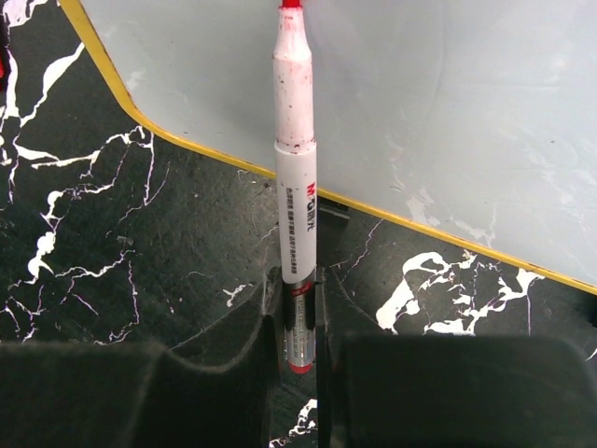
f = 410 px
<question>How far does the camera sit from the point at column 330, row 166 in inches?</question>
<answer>5.5 inches</answer>
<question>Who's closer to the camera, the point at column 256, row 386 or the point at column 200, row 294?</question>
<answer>the point at column 256, row 386</answer>
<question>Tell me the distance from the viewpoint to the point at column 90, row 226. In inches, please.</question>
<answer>8.3 inches</answer>
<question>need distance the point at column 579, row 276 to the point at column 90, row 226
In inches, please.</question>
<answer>9.0 inches</answer>
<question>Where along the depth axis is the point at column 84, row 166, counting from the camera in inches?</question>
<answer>7.9 inches</answer>
